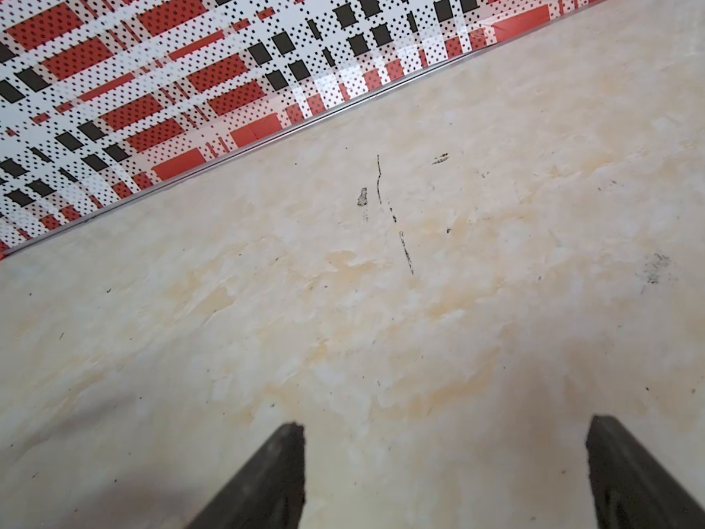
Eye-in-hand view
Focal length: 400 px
> If you measured from the camera, would the spot at <456, 268> or the spot at <11, 441> be closer?
spot at <456, 268>
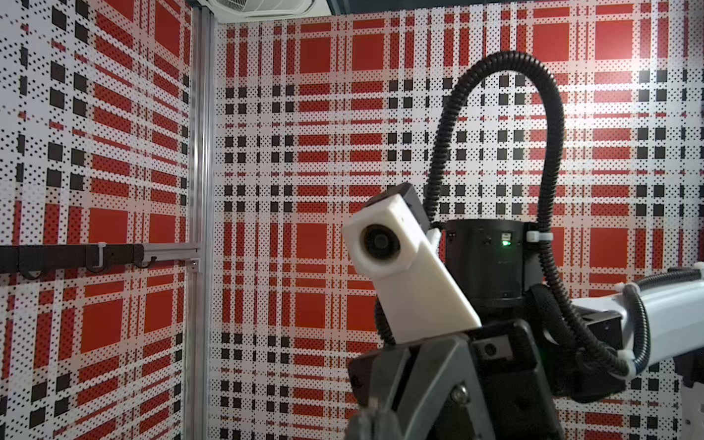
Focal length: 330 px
> If you measured from the camera, would the spot at <232, 259> or the spot at <47, 69> be closer?
spot at <47, 69>
